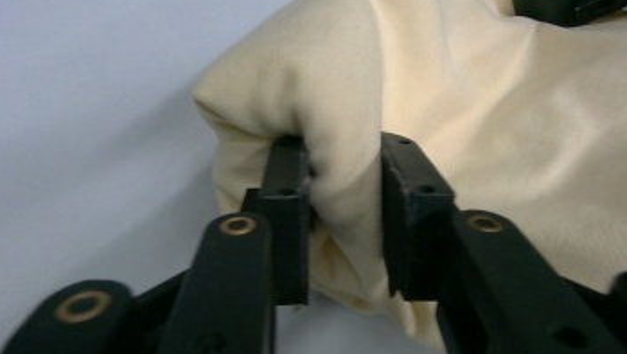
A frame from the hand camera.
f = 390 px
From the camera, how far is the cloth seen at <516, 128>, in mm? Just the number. 124
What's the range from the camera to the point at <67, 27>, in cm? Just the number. 12.2
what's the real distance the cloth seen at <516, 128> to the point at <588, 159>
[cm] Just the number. 2.6
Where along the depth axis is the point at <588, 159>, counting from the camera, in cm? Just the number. 12.5
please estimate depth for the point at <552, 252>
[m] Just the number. 0.115
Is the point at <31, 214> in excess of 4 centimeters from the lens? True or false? True.
